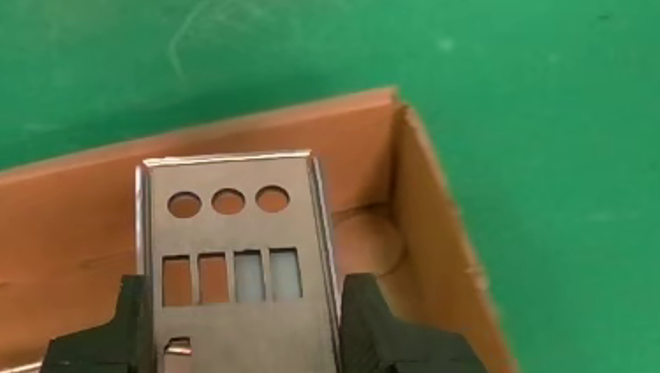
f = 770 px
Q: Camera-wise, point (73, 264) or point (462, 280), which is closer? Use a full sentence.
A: Of point (73, 264) and point (462, 280), the shallower in depth is point (462, 280).
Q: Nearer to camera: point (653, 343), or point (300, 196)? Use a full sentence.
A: Depth-wise, of point (653, 343) and point (300, 196), the nearer is point (300, 196).
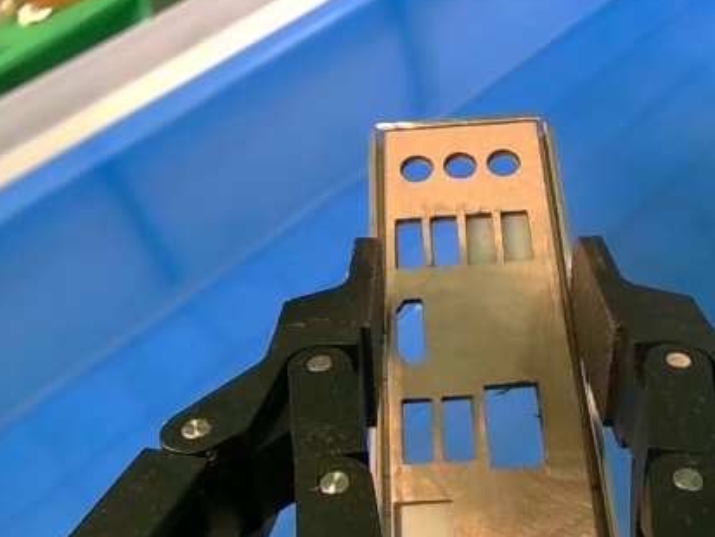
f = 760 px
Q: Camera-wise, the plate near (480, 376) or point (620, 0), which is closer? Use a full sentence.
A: Of the plate near (480, 376) and point (620, 0), the shallower in depth is the plate near (480, 376).
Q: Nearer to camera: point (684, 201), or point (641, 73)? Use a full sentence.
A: Depth-wise, of point (684, 201) and point (641, 73), the nearer is point (684, 201).
